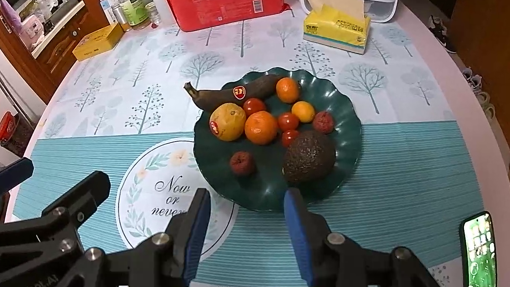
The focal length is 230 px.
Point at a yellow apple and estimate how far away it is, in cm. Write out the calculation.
Position in the image: (227, 122)
Endpoints: (223, 140), (231, 103)
Span in pixels = sqrt((231 - 223)**2 + (140 - 103)**2) = 38 px
Real span ~ 5.4 cm
Depth = focal length * real span / span in pixels = 230 * 5.4 / 38 = 32.7 cm
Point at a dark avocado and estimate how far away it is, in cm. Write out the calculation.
Position in the image: (309, 158)
Endpoints: (283, 164), (335, 147)
Span in pixels = sqrt((335 - 283)**2 + (164 - 147)**2) = 55 px
Real span ~ 6.5 cm
Depth = focal length * real span / span in pixels = 230 * 6.5 / 55 = 27.2 cm
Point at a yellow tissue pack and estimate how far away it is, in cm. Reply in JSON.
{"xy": [337, 28], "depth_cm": 40.0}
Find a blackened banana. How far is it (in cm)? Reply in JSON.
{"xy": [242, 91], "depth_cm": 35.4}
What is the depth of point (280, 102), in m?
0.369
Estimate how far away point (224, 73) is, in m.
0.443
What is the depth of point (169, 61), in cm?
50.3
